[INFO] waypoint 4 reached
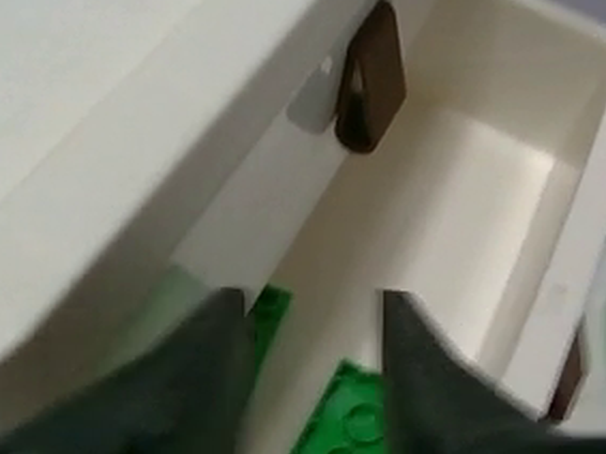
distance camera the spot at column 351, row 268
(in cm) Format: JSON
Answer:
{"answer_cm": 30.9}
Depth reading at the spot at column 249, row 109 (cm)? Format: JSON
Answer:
{"answer_cm": 13.8}
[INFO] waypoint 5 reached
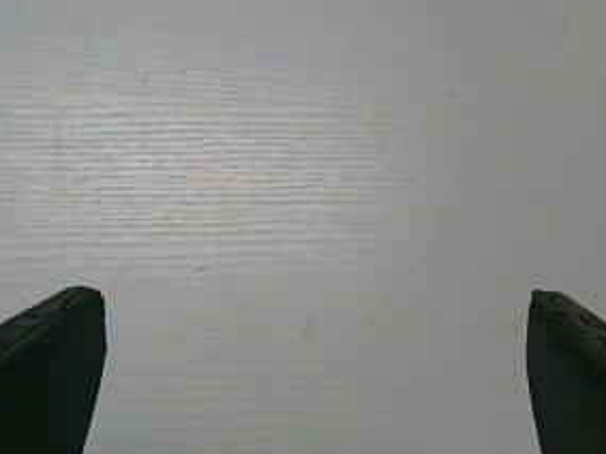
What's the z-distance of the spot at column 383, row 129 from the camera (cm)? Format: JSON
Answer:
{"answer_cm": 36.3}
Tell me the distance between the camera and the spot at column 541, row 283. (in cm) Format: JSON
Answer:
{"answer_cm": 36.9}
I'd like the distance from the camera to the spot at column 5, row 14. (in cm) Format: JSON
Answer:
{"answer_cm": 33.5}
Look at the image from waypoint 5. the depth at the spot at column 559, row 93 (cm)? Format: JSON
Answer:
{"answer_cm": 38.5}
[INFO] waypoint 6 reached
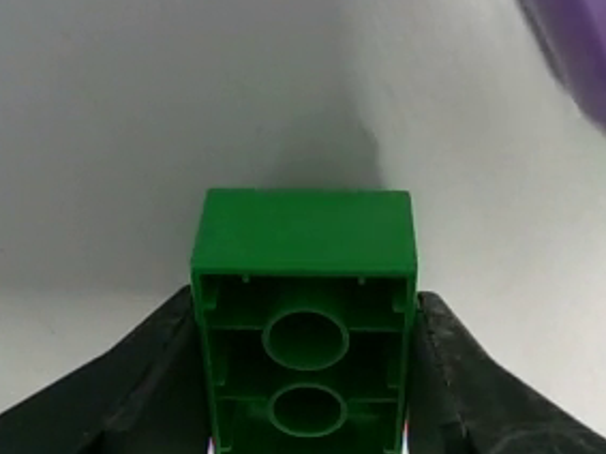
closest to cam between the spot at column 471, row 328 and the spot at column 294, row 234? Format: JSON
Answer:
{"answer": "spot at column 294, row 234"}
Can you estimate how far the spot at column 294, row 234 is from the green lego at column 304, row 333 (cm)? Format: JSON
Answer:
{"answer_cm": 1.8}
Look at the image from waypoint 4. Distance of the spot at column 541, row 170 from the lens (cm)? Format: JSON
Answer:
{"answer_cm": 34.8}
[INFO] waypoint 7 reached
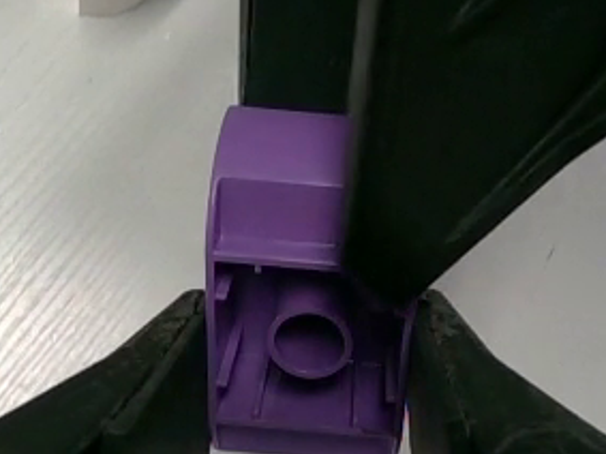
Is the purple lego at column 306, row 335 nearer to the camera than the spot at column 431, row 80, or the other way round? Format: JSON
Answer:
{"answer": "spot at column 431, row 80"}
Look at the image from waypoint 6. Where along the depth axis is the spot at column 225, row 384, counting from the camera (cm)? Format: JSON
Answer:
{"answer_cm": 13.2}
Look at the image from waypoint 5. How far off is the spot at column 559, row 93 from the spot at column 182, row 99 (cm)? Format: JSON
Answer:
{"answer_cm": 17.3}
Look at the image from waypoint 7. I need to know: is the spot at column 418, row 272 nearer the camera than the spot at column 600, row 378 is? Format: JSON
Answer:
{"answer": true}
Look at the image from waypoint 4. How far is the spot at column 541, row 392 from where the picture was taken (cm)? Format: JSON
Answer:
{"answer_cm": 21.5}
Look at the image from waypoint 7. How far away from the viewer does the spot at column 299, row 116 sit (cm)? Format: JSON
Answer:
{"answer_cm": 13.2}
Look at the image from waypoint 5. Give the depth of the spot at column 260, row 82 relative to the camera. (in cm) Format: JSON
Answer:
{"answer_cm": 35.4}
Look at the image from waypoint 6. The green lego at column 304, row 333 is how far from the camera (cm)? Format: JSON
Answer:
{"answer_cm": 12.9}
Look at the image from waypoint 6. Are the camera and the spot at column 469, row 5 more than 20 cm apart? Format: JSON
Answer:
{"answer": false}
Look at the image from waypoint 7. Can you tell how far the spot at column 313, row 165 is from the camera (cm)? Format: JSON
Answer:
{"answer_cm": 12.5}
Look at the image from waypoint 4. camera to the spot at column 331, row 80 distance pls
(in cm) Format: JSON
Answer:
{"answer_cm": 19.1}
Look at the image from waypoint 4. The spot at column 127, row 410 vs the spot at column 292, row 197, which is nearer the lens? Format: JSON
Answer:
{"answer": "spot at column 127, row 410"}
